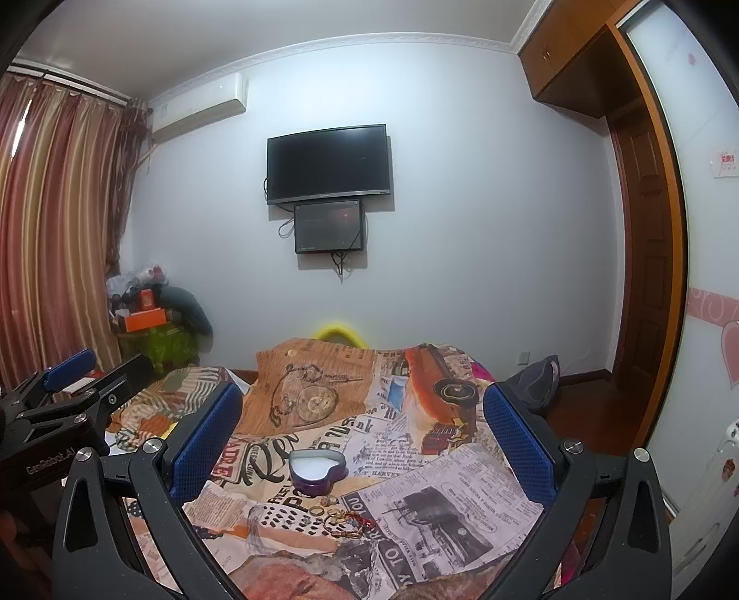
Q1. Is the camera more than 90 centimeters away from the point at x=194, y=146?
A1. Yes

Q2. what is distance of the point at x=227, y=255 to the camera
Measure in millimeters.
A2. 1712 millimeters from the camera.

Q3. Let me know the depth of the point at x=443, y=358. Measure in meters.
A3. Depth: 0.950 meters.

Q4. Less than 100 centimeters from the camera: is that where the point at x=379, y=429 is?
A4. Yes

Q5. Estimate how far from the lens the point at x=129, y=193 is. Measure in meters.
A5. Estimated at 1.633 meters.

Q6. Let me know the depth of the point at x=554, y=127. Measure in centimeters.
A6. About 134.0 centimeters from the camera.

